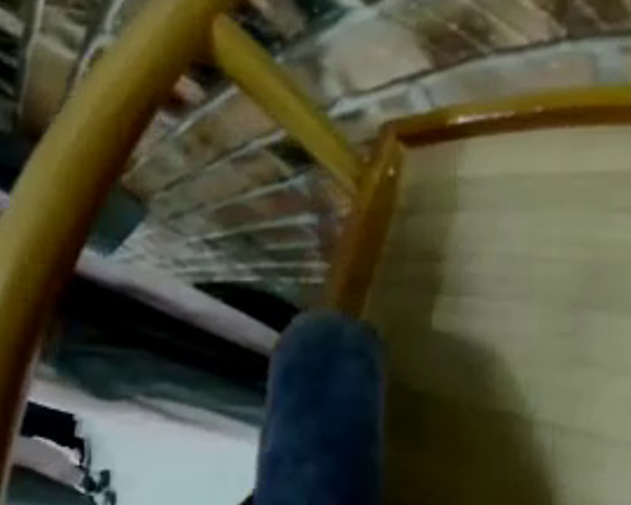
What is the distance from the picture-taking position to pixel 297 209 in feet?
1.538

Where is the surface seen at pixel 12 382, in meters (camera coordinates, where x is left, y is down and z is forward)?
(0.084, 0.030, 0.074)

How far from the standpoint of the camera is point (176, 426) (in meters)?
0.522

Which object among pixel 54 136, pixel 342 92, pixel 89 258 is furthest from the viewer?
pixel 89 258

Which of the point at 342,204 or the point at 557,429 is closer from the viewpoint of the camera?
the point at 557,429

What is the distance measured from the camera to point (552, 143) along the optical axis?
0.146 meters

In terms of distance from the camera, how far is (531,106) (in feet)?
0.489

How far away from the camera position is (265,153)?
0.381 metres

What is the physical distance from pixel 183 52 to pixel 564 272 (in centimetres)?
15.6

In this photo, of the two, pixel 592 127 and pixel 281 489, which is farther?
pixel 592 127

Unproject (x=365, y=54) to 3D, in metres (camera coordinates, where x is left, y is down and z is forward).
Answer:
(-0.033, -0.135, 0.240)

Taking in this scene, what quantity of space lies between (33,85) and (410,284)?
46.9cm

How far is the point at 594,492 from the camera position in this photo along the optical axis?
7.2 centimetres

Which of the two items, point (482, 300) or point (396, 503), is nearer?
point (396, 503)

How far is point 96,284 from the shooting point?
486 millimetres

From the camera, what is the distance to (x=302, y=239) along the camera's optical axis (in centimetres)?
54.4

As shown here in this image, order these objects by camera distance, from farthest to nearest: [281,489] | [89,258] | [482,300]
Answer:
[89,258], [482,300], [281,489]

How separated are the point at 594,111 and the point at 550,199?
4.6 cm

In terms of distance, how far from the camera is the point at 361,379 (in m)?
0.094

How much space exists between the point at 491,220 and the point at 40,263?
6.39 inches

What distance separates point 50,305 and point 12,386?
25 millimetres

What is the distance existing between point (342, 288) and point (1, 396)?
5.33 inches

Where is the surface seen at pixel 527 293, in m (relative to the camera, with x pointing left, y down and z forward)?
(-0.078, 0.011, 0.121)
